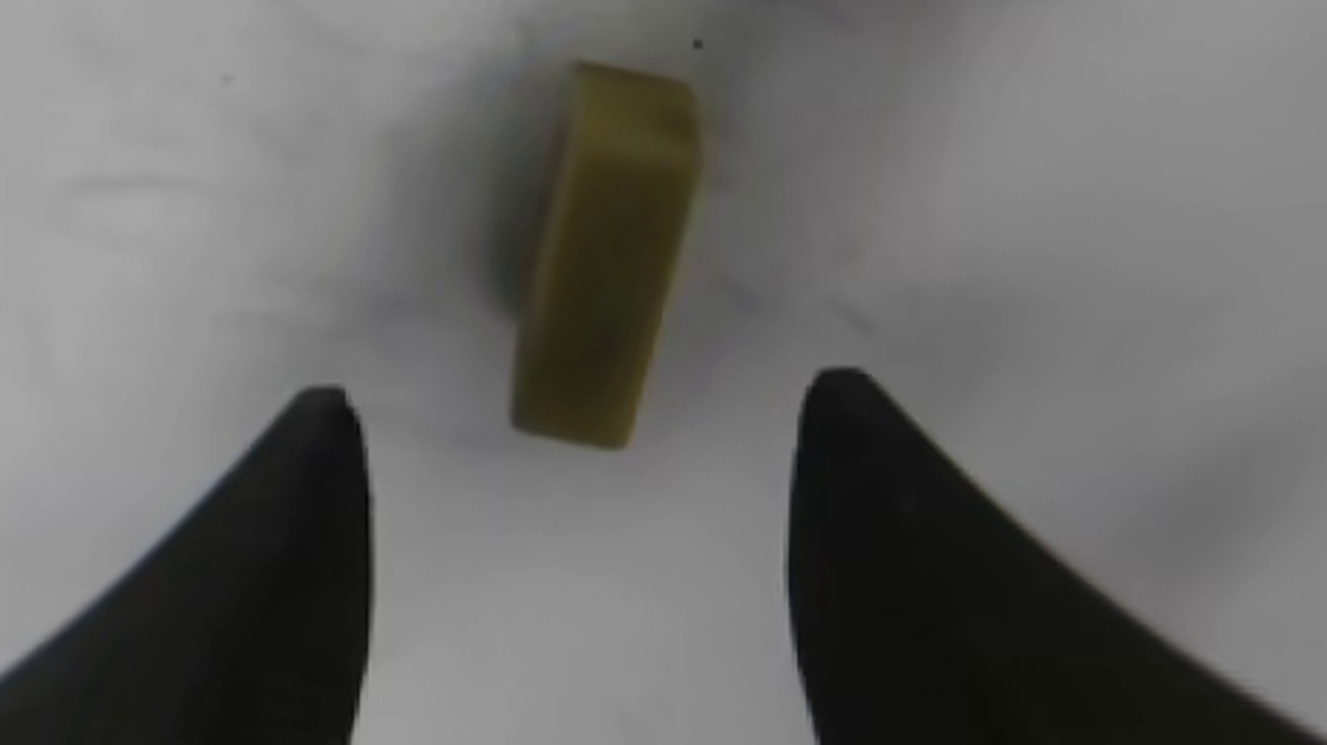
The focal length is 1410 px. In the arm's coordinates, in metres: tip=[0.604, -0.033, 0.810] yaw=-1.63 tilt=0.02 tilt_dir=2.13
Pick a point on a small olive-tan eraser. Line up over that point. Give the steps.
Small olive-tan eraser: pixel (603, 254)
Spot straight below the gripper: (588, 370)
Offset right in the image ≈ 0.001 m
Offset up in the image ≈ 0.013 m
Image right, in the arm's axes = (cos(yaw), sin(yaw)) = (cos(-1.63), sin(-1.63)) = (-0.059, -0.998)
Image up, in the arm's axes = (-sin(yaw), cos(yaw)) = (0.998, -0.059)
Move = offset right · image right + offset up · image up = 0.001 · (-0.059, -0.998) + 0.013 · (0.998, -0.059) = (0.013, -0.002) m
Goal = tip + move = (0.604, -0.033) + (0.013, -0.002) = (0.617, -0.035) m
Length of the move = √(0.013² + (-0.002)²) = 0.013 m
Lined up before the move (within 0.02 m)? 0.013 < 0.02, so yes
